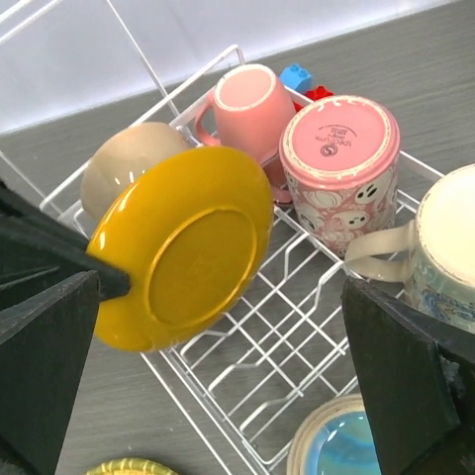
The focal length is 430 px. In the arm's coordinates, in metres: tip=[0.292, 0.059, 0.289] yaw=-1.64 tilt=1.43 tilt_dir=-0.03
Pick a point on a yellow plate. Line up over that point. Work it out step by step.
Yellow plate: at (181, 233)
Where the gripper would land: (317, 410)
Gap right in the picture ~ -0.040 m
Gap up in the picture ~ 0.063 m
Picture right, in the arm's axes = (cos(yaw), sin(yaw)) = (cos(-1.64), sin(-1.64)) = (-0.069, -0.998)
Picture up, in the arm's axes = (-sin(yaw), cos(yaw)) = (0.998, -0.069)
Move = gap right * picture right + gap up * picture up = -0.040 * (-0.069, -0.998) + 0.063 * (0.998, -0.069) = (0.066, 0.036) m
New position = tip + move = (0.292, 0.059) + (0.066, 0.036) = (0.358, 0.095) m
Distance to move = sqrt(0.066**2 + 0.036**2) = 0.075 m
Lined up before moving (within 0.02 m)? 0.075 >= 0.02, so no
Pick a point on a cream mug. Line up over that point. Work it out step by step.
Cream mug: at (148, 142)
Where the gripper would land: (317, 410)
Gap right in the picture ~ -0.096 m
Gap up in the picture ~ 0.188 m
Picture right, in the arm's axes = (cos(yaw), sin(yaw)) = (cos(-1.64), sin(-1.64)) = (-0.069, -0.998)
Picture up, in the arm's axes = (-sin(yaw), cos(yaw)) = (0.998, -0.069)
Move = gap right * picture right + gap up * picture up = -0.096 * (-0.069, -0.998) + 0.188 * (0.998, -0.069) = (0.194, 0.083) m
New position = tip + move = (0.292, 0.059) + (0.194, 0.083) = (0.486, 0.142) m
Distance to move = sqrt(0.194**2 + 0.083**2) = 0.211 m
Lined up before moving (within 0.02 m)? 0.211 >= 0.02, so no
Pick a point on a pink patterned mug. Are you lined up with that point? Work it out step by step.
Pink patterned mug: at (341, 142)
Where the gripper would land: (317, 410)
Gap right in the picture ~ 0.054 m
Gap up in the picture ~ 0.155 m
Picture right, in the arm's axes = (cos(yaw), sin(yaw)) = (cos(-1.64), sin(-1.64)) = (-0.069, -0.998)
Picture up, in the arm's axes = (-sin(yaw), cos(yaw)) = (0.998, -0.069)
Move = gap right * picture right + gap up * picture up = 0.054 * (-0.069, -0.998) + 0.155 * (0.998, -0.069) = (0.151, -0.065) m
New position = tip + move = (0.292, 0.059) + (0.151, -0.065) = (0.443, -0.006) m
Distance to move = sqrt(0.151**2 + (-0.065)**2) = 0.164 m
Lined up (within 0.02 m)? 0.164 >= 0.02, so no
